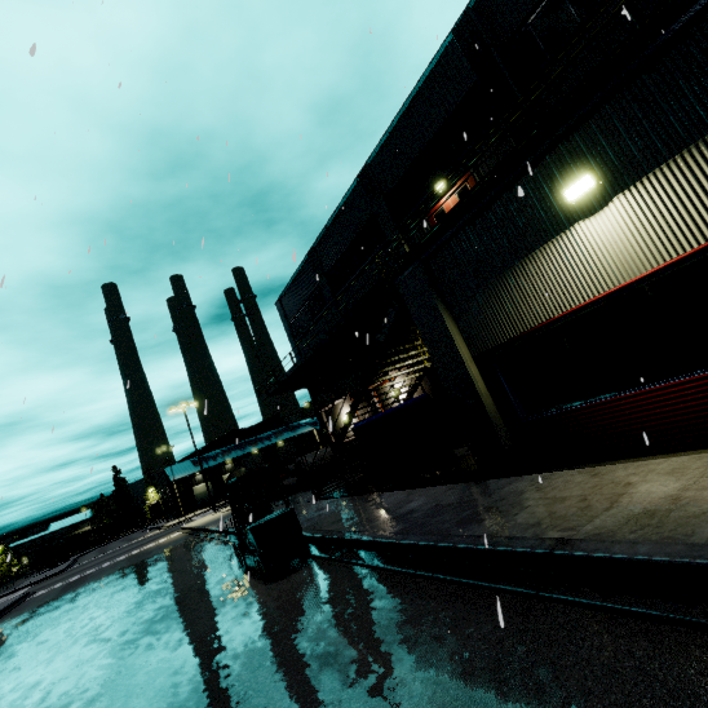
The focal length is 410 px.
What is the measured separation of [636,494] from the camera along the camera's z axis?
518 centimetres

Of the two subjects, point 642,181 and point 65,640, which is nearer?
point 642,181

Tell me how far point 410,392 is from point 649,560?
12329 mm

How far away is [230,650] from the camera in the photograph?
583 centimetres

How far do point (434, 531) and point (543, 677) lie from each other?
3.59 metres

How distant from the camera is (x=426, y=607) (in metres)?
4.92

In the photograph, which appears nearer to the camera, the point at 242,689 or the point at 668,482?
the point at 242,689

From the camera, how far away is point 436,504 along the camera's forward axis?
8.49 meters

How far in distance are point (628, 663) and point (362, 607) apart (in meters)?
3.37

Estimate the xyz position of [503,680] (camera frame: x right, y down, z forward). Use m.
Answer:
(1.14, 2.51, 3.30)

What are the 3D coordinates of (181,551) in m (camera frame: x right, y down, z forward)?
(-8.69, 9.83, 20.38)

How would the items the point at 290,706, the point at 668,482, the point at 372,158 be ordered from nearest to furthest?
the point at 290,706 → the point at 668,482 → the point at 372,158

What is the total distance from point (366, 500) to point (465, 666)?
28.7ft

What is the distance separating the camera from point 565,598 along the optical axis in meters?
3.97

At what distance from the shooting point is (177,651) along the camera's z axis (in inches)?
259

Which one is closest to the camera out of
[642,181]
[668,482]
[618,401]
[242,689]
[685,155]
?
[242,689]

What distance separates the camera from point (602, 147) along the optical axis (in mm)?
6252

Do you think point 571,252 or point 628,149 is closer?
point 628,149

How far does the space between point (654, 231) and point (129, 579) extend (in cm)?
2122

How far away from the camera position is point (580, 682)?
3008 mm

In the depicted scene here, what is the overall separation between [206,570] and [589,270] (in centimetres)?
1295

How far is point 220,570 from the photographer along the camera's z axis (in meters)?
11.8

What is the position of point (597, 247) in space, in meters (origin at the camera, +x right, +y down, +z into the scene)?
(3.76, -1.67, 6.63)
